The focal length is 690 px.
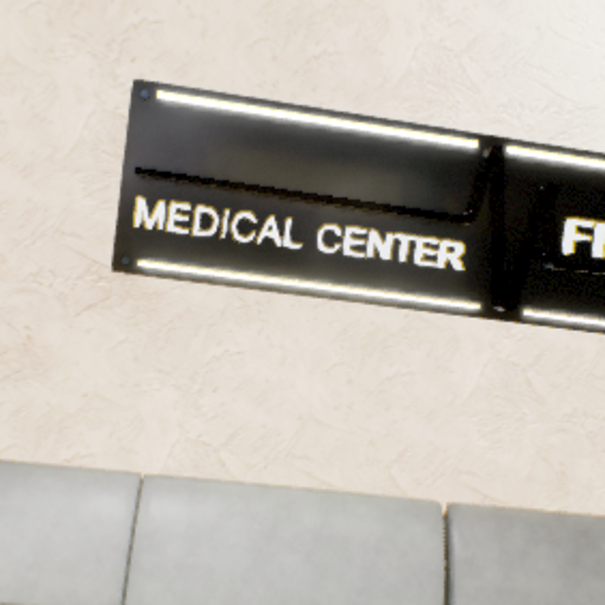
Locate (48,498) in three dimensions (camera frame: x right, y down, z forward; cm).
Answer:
(-94, 73, 250)

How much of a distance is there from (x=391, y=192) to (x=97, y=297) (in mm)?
1244

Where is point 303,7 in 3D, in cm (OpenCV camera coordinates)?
(0, -117, 279)

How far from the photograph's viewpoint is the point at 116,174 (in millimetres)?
2715

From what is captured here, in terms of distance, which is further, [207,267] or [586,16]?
[586,16]

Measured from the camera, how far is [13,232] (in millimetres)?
2674

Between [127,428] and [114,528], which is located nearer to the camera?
[114,528]

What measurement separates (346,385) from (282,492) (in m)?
0.51

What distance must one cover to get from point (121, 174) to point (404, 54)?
48.9 inches

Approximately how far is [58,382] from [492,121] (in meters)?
2.06

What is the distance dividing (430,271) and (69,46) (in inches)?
65.6

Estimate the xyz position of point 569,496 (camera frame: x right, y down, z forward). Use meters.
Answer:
(1.16, 0.85, 2.94)

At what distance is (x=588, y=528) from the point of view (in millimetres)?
2776

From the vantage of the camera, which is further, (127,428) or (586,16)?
(586,16)

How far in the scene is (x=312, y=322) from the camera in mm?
2807

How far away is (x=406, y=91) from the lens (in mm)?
2843

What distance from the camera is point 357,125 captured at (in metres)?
2.75

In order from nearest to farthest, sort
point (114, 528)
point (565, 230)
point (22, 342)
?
point (114, 528) → point (22, 342) → point (565, 230)

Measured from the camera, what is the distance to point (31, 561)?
2411 mm

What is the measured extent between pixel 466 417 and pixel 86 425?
156cm

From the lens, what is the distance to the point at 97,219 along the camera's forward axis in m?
2.71

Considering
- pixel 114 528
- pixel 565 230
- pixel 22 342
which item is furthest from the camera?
pixel 565 230

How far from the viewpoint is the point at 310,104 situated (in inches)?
110
